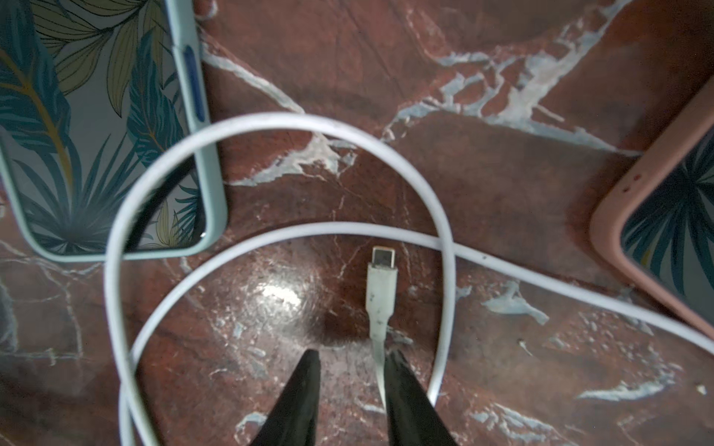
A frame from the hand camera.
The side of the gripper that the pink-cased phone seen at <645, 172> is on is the right.
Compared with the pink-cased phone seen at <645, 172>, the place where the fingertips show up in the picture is lower.
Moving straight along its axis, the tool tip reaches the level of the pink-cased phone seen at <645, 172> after 1.6 centimeters.
